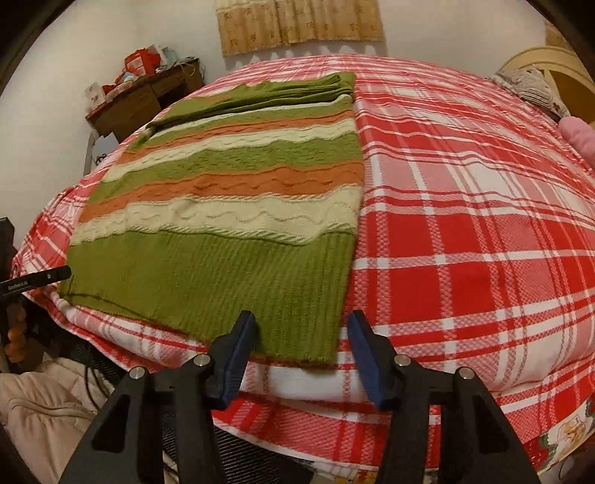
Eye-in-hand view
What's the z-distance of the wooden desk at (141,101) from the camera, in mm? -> 1095mm
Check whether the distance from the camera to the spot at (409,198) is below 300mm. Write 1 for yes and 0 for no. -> 1
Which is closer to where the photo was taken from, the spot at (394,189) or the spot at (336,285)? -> the spot at (336,285)
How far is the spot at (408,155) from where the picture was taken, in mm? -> 190mm
